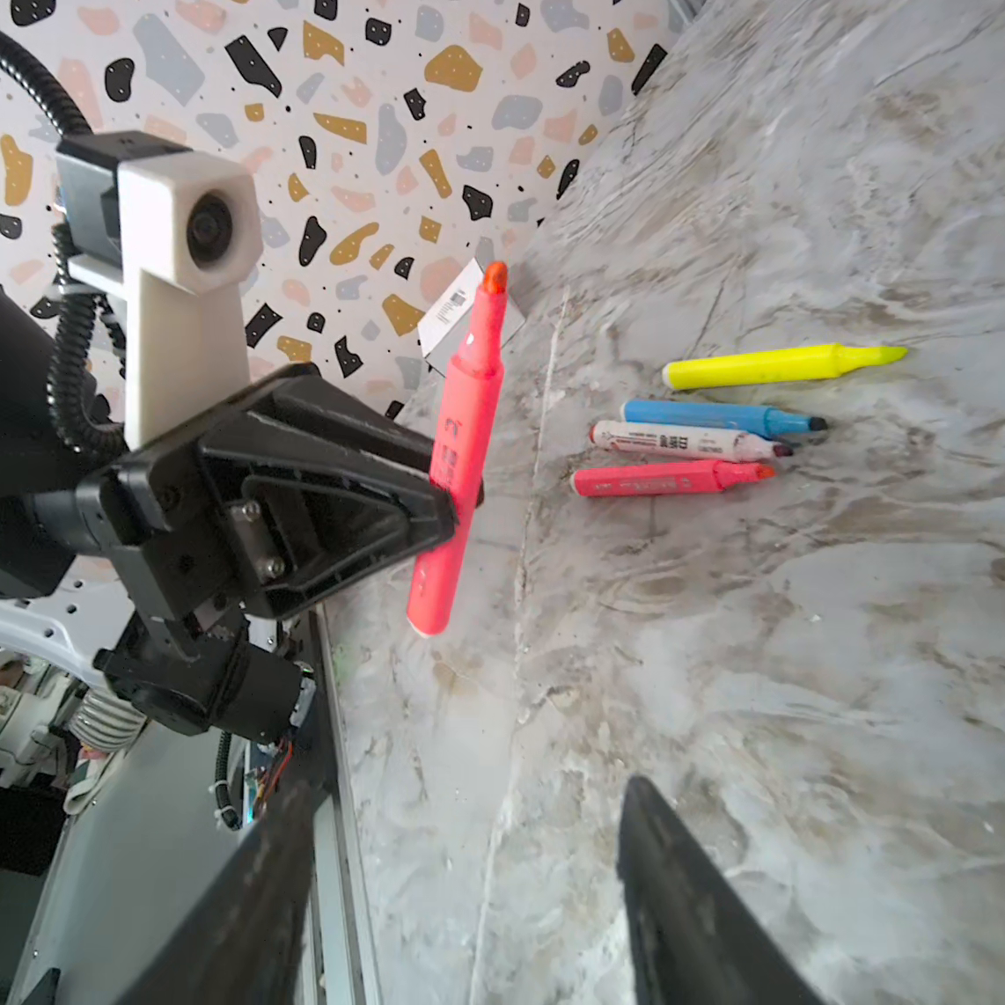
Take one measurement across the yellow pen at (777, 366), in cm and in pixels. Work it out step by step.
True size ≈ 11.7 cm
Edges: (663, 378), (905, 353)
Size in pixels = √((905 − 663)² + (378 − 353)²) = 243 px
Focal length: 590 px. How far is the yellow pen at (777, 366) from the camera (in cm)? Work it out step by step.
Distance = focal length × true size ÷ size in pixels = 590 × 11.7 ÷ 243 = 28.4 cm
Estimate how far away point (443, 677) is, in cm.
38.2
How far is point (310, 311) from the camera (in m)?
0.690
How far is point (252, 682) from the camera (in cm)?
45.3
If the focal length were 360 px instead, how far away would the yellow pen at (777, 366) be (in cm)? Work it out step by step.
Distance = focal length × true size ÷ size in pixels = 360 × 11.7 ÷ 243 = 17.3 cm
